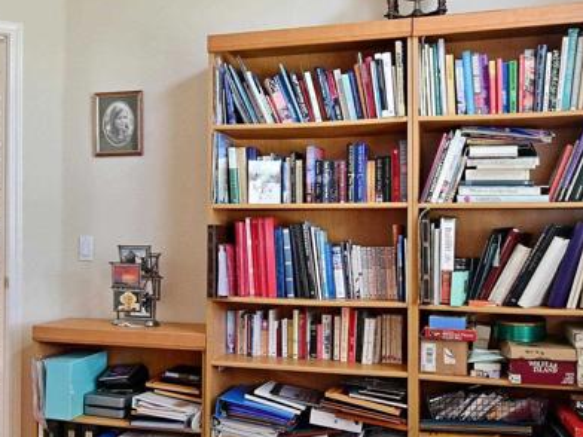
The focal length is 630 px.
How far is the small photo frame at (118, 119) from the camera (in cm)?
285.5
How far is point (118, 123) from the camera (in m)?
2.845
